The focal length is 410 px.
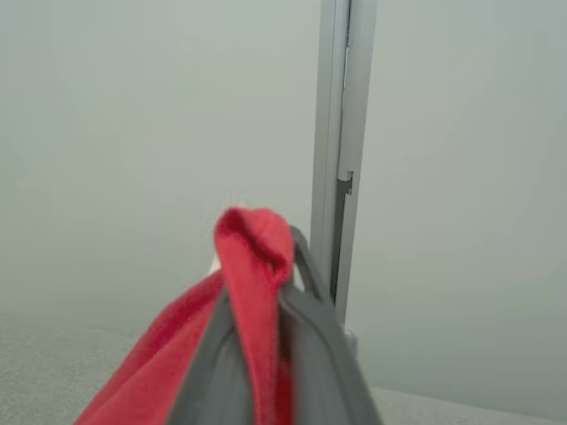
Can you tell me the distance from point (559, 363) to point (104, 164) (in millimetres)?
768

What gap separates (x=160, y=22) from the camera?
58.7 centimetres

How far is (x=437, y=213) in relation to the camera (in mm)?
561

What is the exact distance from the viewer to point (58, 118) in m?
0.686

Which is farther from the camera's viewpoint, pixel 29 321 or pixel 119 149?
pixel 119 149

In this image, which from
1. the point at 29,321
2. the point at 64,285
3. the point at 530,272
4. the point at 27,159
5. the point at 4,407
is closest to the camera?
the point at 4,407

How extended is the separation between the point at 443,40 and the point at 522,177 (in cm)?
19.7

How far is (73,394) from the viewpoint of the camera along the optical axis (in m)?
0.347

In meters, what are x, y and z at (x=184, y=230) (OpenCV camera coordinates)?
(-0.167, 0.029, 0.686)

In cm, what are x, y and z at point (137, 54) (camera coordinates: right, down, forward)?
(-22.0, -23.8, 61.2)

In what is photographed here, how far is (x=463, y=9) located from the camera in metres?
0.478

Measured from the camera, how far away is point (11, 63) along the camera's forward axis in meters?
0.679

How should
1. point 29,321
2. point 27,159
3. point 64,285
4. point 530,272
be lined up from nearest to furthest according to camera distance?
point 29,321
point 530,272
point 27,159
point 64,285

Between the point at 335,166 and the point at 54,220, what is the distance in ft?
1.769

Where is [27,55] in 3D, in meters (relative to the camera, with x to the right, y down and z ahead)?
(-0.424, -0.260, 0.665)

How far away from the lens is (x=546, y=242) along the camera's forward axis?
0.532 meters

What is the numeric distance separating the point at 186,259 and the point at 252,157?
222mm

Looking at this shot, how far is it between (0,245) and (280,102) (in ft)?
2.191

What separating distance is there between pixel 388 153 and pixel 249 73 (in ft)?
0.733

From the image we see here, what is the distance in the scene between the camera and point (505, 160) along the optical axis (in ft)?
1.694

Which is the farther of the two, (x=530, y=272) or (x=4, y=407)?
(x=530, y=272)

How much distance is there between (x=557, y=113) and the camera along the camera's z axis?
48.3 centimetres

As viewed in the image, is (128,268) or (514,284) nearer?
(514,284)
